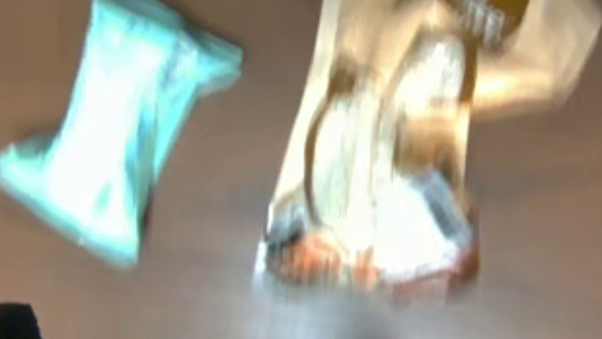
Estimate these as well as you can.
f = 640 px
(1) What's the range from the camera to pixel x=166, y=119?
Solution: 0.342 metres
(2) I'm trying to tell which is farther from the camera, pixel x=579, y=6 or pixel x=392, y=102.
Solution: Pixel x=392, y=102
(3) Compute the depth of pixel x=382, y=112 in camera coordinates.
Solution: 0.314 metres
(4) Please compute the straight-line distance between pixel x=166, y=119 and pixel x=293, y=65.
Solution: 0.074 metres
